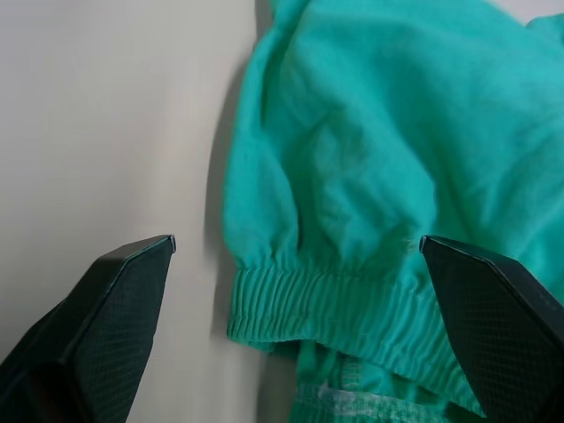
From the lens, the point at (365, 373) is about 4.3 inches away.
From the lens, the point at (364, 204) is about 4.7 inches away.
From the lens, the point at (413, 99) is about 5.5 inches away.
